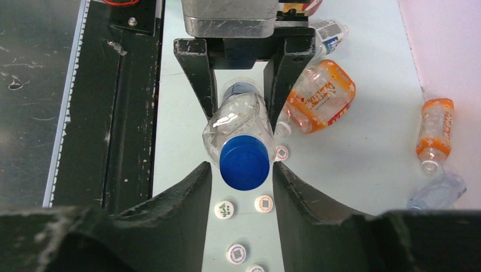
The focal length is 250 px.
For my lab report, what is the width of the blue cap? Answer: roughly 28 millimetres
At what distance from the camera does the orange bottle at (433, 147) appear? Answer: roughly 555 millimetres
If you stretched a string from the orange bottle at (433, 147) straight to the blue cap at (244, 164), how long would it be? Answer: roughly 605 millimetres
